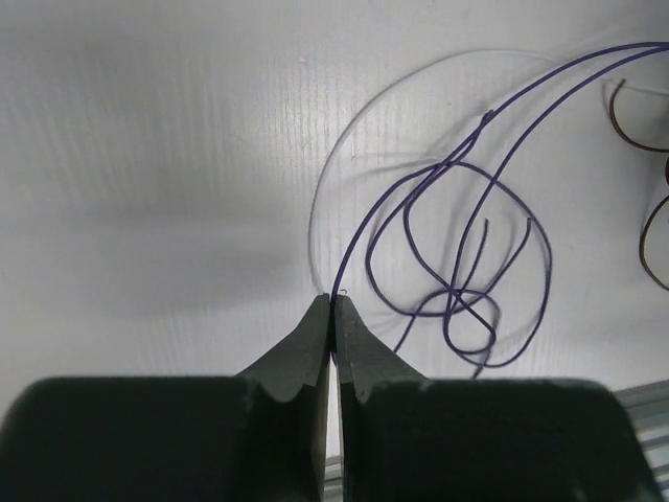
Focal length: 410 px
**Give me the range from the camera to the spot at 557,144. (in mm) Just the number.**
188

**What distance separates the spot at 370,100 from the camera in mm? Just the number.**
162

**How far apart are the spot at 436,217 and the spot at 53,270 in real space, point to point in mm? Just the number.**
159

